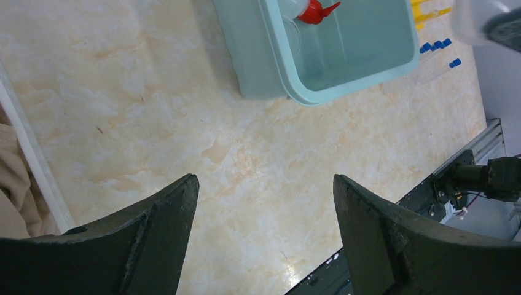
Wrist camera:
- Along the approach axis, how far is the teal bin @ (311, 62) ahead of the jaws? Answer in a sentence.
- The axial distance from the jaws to the teal bin @ (311, 62) is 11.7 inches.
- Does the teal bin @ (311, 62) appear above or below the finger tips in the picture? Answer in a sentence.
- The teal bin @ (311, 62) appears above the finger tips in the picture.
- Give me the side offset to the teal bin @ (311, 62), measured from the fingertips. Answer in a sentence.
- To be in line with the teal bin @ (311, 62), the fingertips should slide 2.9 inches right.
